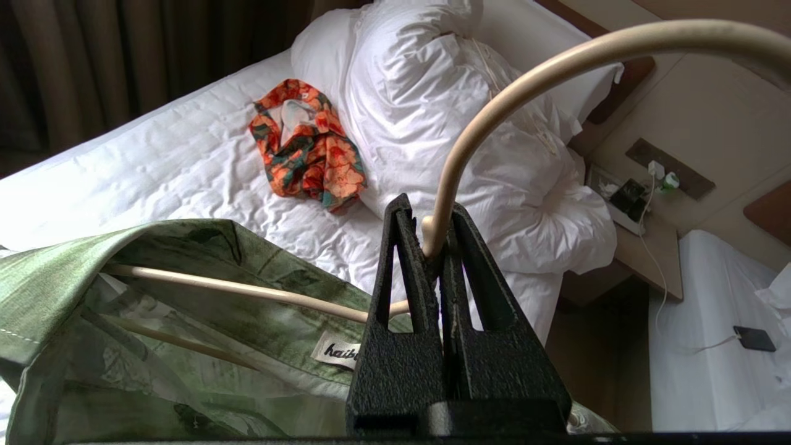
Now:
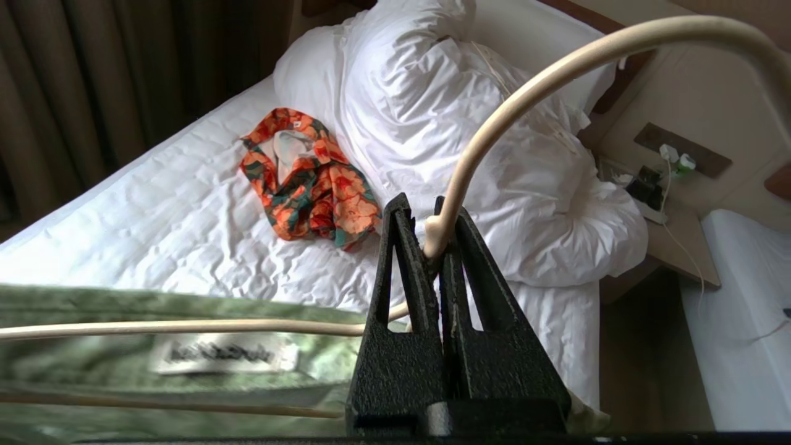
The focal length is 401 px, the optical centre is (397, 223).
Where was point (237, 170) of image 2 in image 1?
[246, 130]
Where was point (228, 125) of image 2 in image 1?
[244, 89]
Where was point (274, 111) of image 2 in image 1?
[286, 81]
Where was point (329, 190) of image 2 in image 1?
[323, 157]
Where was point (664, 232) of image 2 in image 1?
[639, 242]
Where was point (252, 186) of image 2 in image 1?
[257, 145]
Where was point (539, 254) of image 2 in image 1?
[504, 239]
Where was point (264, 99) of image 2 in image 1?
[280, 69]
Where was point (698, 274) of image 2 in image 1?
[663, 286]
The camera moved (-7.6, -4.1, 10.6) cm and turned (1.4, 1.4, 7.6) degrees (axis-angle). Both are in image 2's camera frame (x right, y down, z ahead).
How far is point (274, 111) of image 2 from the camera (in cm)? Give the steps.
In image 1: (286, 81)
Lens distortion: small
With the camera's turn undone = (286, 81) rotated by (-1.4, -1.4, -7.6) degrees = (259, 107)
Shift in x = 259 - 274 = -15 px
Pixels from centre = 259 - 397 = -138 px
Depth = (focal length × move right - pixels from centre × move ahead) / shift = (401 × (-7.6) - (-138) × 10.6) / (-15) = (-3047.6 - (-1462.8)) / (-15) = -1584.8 / (-15) = 105.7 cm
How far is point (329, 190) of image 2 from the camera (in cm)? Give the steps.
In image 1: (323, 157)
Lens distortion: small
With the camera's turn undone = (323, 157) rotated by (-1.4, -1.4, -7.6) degrees = (306, 178)
Shift in x = 306 - 329 = -23 px
Pixels from centre = 306 - 397 = -91 px
Depth = (focal length × move right - pixels from centre × move ahead) / shift = (401 × (-7.6) - (-91) × 10.6) / (-23) = (-3047.6 - (-964.6)) / (-23) = -2083 / (-23) = 90.6 cm
